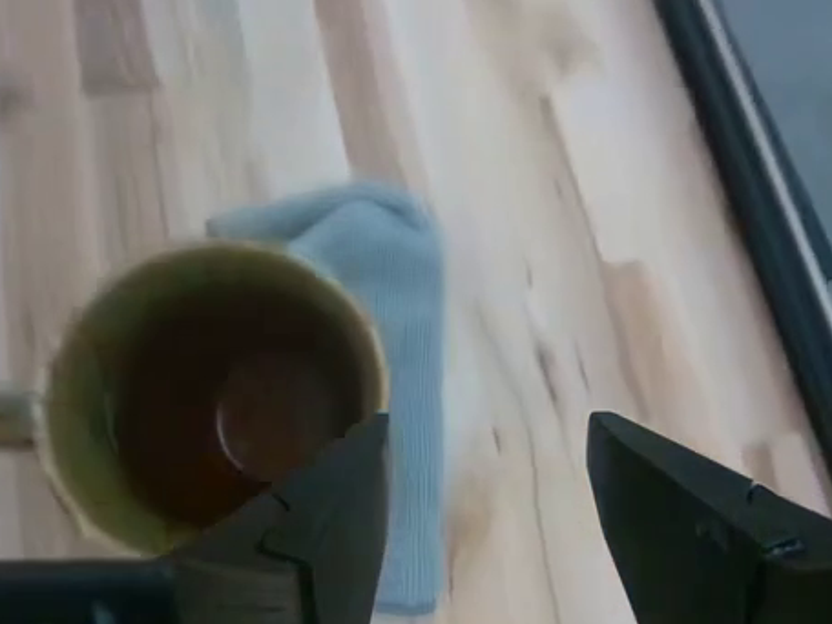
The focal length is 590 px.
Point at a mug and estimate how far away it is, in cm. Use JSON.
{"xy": [216, 373], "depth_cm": 26.8}
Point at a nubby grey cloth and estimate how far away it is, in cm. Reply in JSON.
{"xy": [356, 228], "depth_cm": 28.2}
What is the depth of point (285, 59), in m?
0.341
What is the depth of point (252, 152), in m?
0.322
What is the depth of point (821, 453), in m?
0.330
